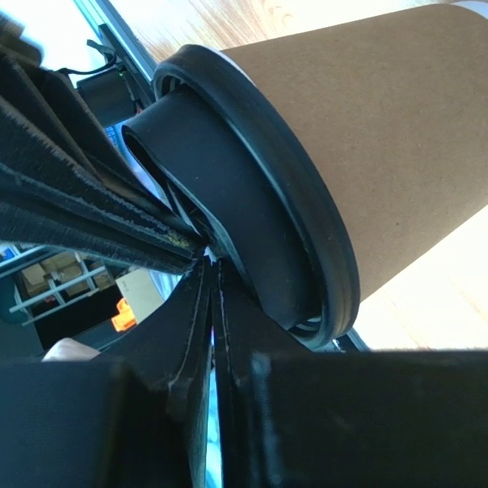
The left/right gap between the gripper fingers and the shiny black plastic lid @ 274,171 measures 1.2 centimetres right.
